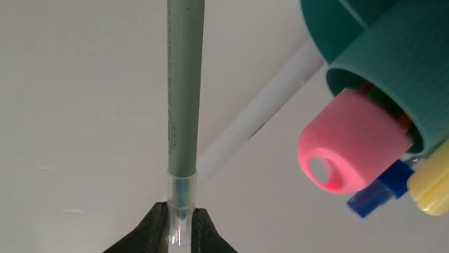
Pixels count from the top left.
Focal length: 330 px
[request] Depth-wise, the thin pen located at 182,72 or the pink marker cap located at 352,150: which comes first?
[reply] thin pen
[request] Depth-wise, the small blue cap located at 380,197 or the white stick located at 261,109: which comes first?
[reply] small blue cap
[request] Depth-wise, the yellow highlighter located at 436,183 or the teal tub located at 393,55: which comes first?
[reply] teal tub
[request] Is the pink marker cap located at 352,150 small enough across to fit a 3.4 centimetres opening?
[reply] no
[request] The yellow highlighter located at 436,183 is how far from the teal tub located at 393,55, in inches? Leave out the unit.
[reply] 2.7
